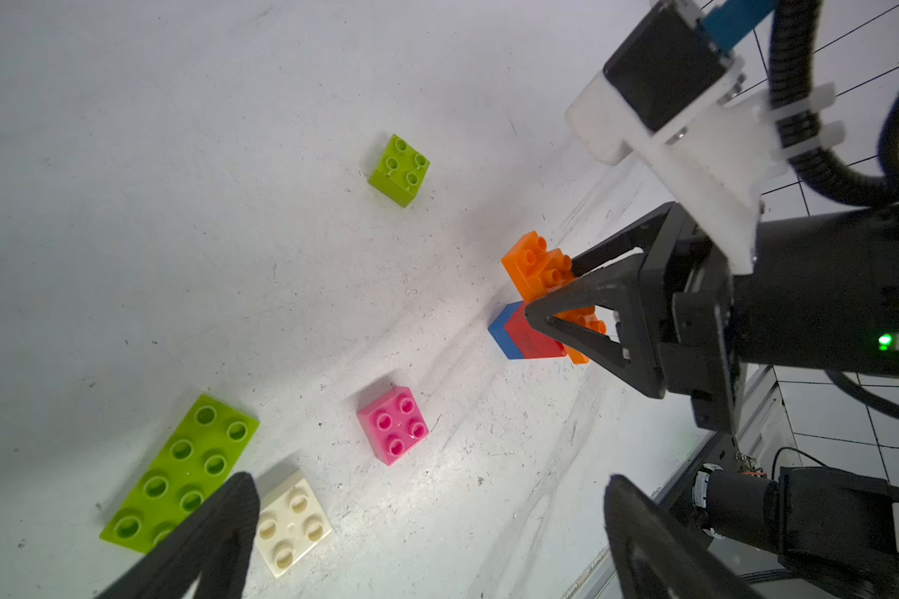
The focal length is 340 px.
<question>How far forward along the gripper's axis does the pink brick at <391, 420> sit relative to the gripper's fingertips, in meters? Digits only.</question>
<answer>0.084</answer>
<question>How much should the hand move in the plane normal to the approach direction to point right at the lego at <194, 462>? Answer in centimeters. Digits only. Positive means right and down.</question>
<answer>-11.3, 4.8</answer>
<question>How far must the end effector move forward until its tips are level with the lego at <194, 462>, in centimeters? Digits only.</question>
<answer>4.8</answer>
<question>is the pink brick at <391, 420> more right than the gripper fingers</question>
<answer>nope</answer>
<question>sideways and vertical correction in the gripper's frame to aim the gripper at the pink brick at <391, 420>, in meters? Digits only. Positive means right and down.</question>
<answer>-0.024, 0.060</answer>
